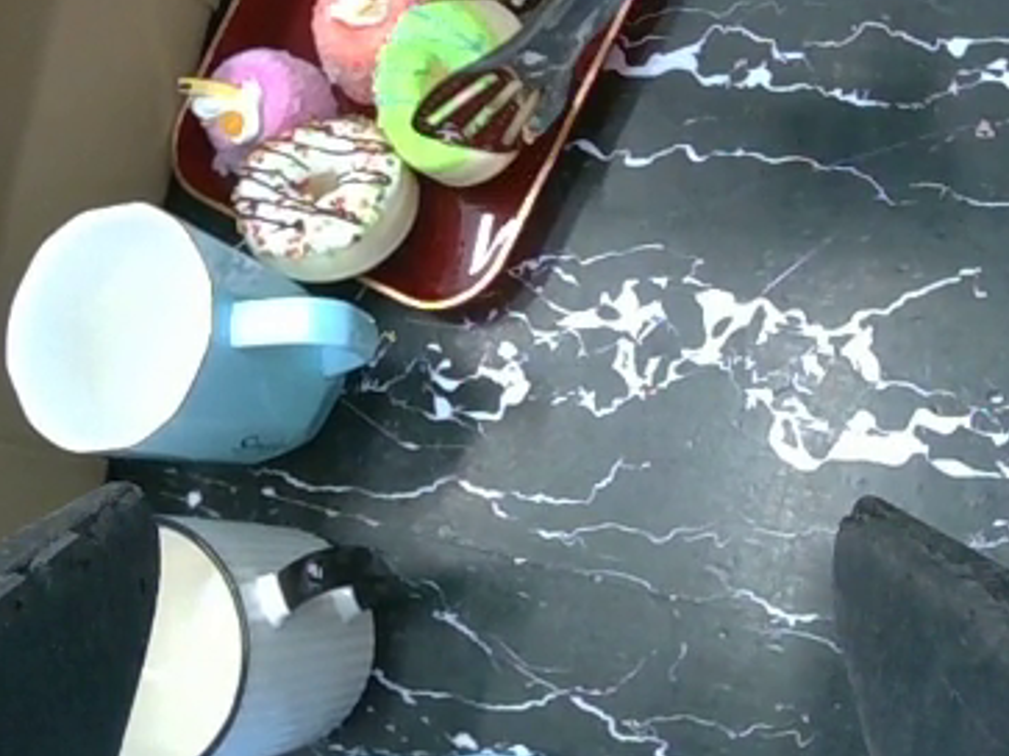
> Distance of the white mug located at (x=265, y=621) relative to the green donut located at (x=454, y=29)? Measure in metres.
0.212 m.
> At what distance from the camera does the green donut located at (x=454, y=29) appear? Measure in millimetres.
423 mm.
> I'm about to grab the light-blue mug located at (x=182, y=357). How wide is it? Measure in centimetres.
7.5 cm.
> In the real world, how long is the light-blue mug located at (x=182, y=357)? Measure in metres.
0.116 m.
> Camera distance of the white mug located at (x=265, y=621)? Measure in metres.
0.383 m.
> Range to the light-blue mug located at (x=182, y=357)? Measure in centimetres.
38.2 cm.
